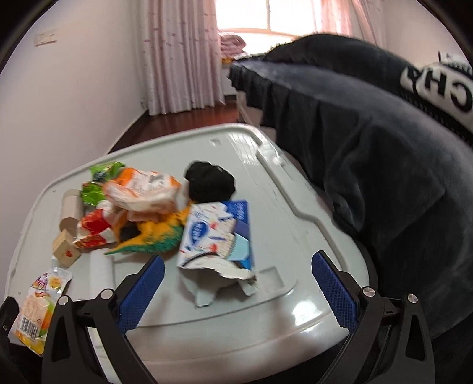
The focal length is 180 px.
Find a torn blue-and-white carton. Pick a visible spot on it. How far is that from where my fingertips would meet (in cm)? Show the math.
Where the fingertips would meet: at (239, 255), depth ≈ 12.9 cm
Torn blue-and-white carton: at (215, 243), depth ≈ 13.8 cm
Forward = object depth - fingertip depth = 13.8 - 12.9 = 0.9 cm
Right of the fingertips ≈ -1.8 cm
Down from the fingertips ≈ -0.7 cm
Total distance = √(forward² + right² + down²) = √(0.9² + (-1.8)² + (-0.7)²) = 2.1 cm
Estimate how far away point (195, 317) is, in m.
0.139
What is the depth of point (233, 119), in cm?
144.7
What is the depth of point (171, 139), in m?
0.375
